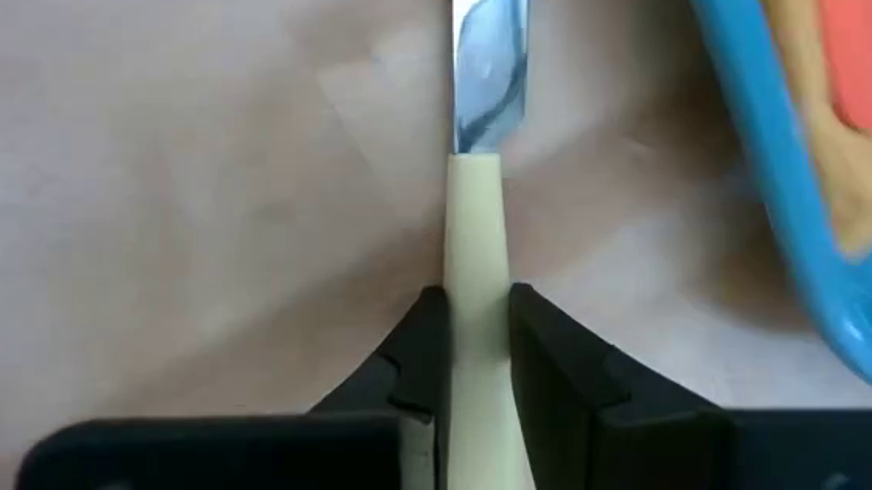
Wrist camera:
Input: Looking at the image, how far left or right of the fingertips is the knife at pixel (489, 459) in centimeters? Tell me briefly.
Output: Estimate: 0.4 cm right.
